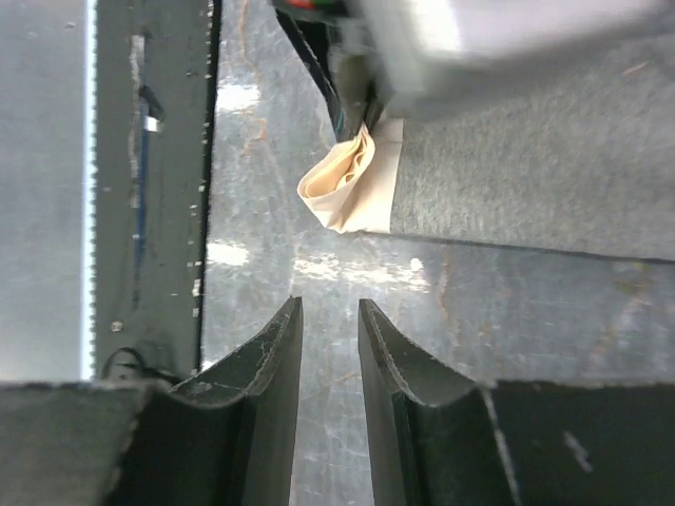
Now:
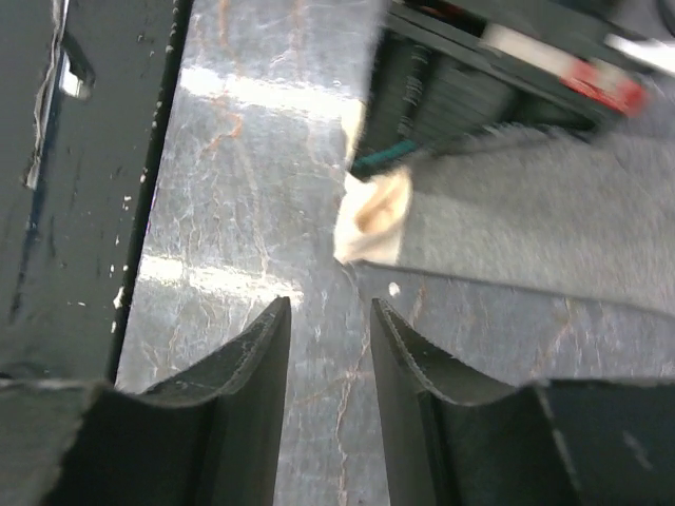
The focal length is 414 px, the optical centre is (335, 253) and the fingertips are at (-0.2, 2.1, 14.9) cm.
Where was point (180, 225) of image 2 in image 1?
[231, 223]
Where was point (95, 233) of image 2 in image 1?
[176, 237]
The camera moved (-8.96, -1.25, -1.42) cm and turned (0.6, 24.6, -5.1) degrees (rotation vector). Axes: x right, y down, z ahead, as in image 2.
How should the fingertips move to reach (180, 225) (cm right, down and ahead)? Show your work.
In image 1: (231, 223)
Lens distortion: small
With the camera's turn undone = (231, 223) rotated by (-0.6, -24.6, 5.1) degrees = (8, 200)
Parallax in x = 8 − 180 = -172 px
Pixels from centre = 8 − 335 = -327 px
Depth = (focal length × move right − pixels from centre × move ahead) / parallax = (414 × (-8.96) − (-327) × (-1.42)) / (-172) = (-3709.44 − 464.34) / (-172) = -4173.78 / (-172) = 24.3 cm
Right of the camera = (x − centre x) × depth / focal length = (180 − 335) × 24.3 / 414 = -9.1 cm
Down from the camera = (y − centre y) × depth / focal length = (225 − 253) × 24.3 / 414 = -1.6 cm
From the fingertips = (right, down, depth) − fingertips = (-9.1, -1.6, 24.3) − (-0.2, 2.1, 14.9) = (-8.9, -3.7, 9.4) cm
Is that point where the fingertips would close? no
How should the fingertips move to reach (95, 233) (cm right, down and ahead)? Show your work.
In image 1: (176, 237)
Lens distortion: small
With the camera's turn undone = (176, 237) rotated by (-0.6, -24.6, 5.1) degrees = (-84, 208)
Parallax in x = -84 − 95 = -179 px
Pixels from centre = -84 − 335 = -419 px
Depth = (focal length × move right − pixels from centre × move ahead) / parallax = (414 × (-8.96) − (-419) × (-1.42)) / (-179) = (-3709.44 − 594.98) / (-179) = -4304.42 / (-179) = 24.0 cm
Right of the camera ≈ -14.1 cm
Down from the camera ≈ -1.2 cm
From the fingertips = (right, down, depth) − fingertips = (-14.1, -1.2, 24.0) − (-0.2, 2.1, 14.9) = (-13.9, -3.3, 9.1) cm
Is that point where the fingertips would close? no
